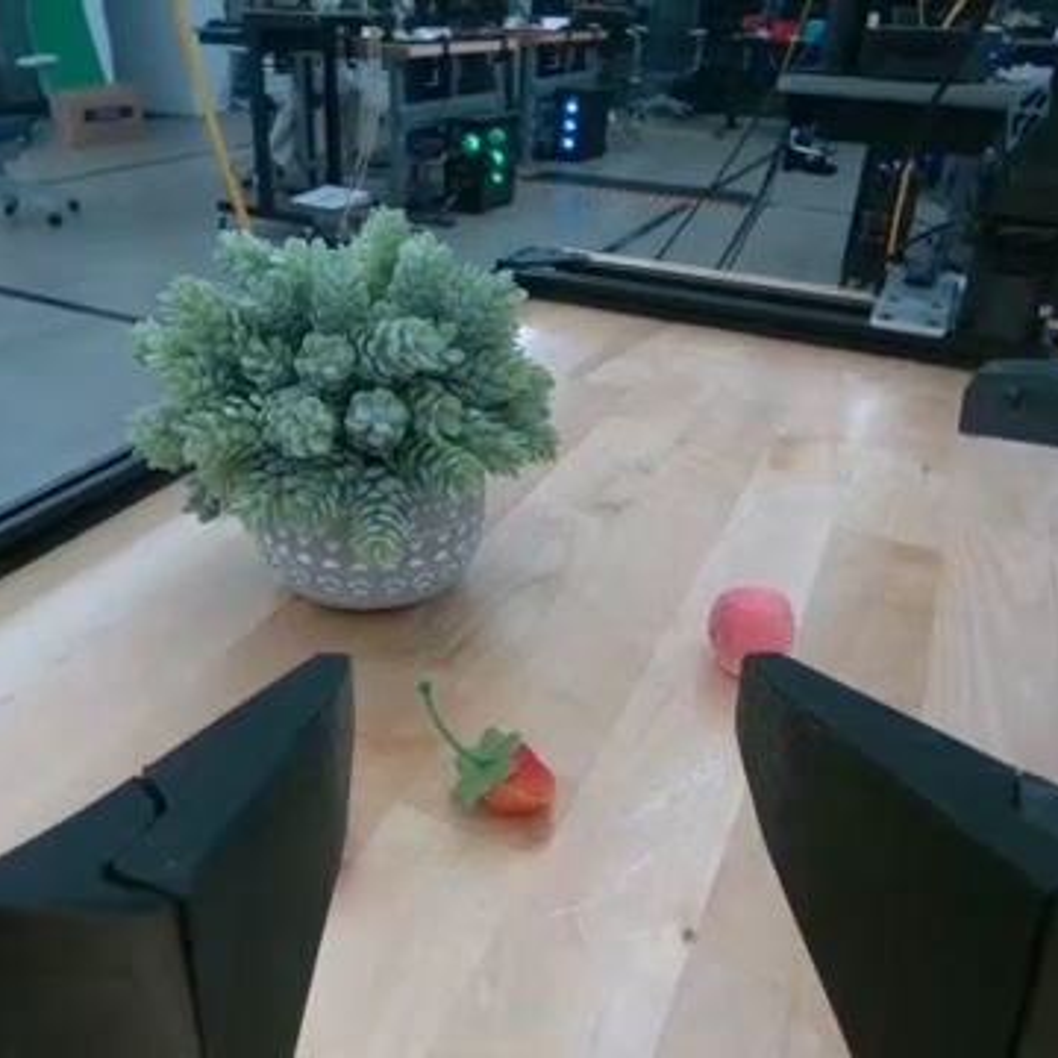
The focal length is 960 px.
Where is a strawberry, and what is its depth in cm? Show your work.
Location: (504, 777)
Edges: (455, 797), (495, 729)
Span in the image = √((495 − 455)² + (797 − 729)²) = 79 px
Actual span ≈ 2.3 cm
Depth = focal length × actual span / span in the image = 960 × 2.3 / 79 = 27.9 cm
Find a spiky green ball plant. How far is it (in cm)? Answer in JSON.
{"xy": [360, 395], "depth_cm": 30.3}
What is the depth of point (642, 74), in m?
4.677
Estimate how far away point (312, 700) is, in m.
0.091
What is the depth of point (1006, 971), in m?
0.062
